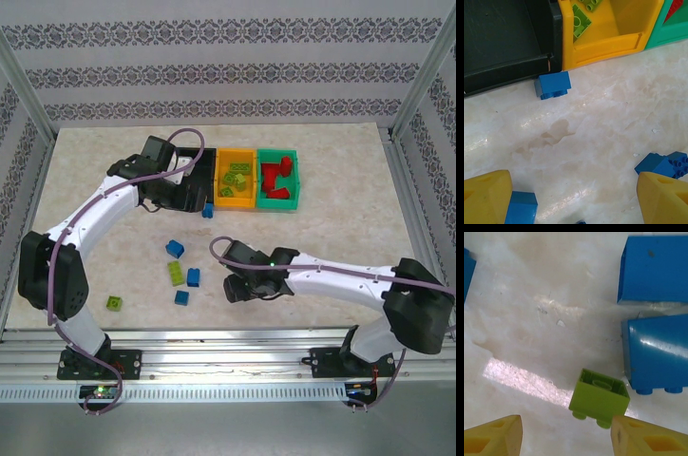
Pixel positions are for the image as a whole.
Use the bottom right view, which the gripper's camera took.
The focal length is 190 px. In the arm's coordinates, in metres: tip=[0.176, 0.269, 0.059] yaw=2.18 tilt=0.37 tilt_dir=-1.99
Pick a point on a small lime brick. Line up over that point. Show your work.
Small lime brick: pixel (600, 401)
Spot straight below the gripper: (573, 407)
Error right in the image ≈ 0.016 m
Error up in the image ≈ 0.005 m
Image right, in the arm's axes = (cos(yaw), sin(yaw)) = (cos(2.18), sin(2.18)) = (-0.572, 0.820)
Image up, in the arm's axes = (-sin(yaw), cos(yaw)) = (-0.820, -0.572)
Move = error right × image right + error up × image up = 0.016 × (-0.572, 0.820) + 0.005 × (-0.820, -0.572) = (-0.013, 0.010) m
Target = tip + move = (0.176, 0.269) + (-0.013, 0.010) = (0.163, 0.279) m
Distance to move = √((-0.013)² + 0.010²) = 0.016 m
Lined up to begin with (within 0.02 m)? 0.016 < 0.02, so yes
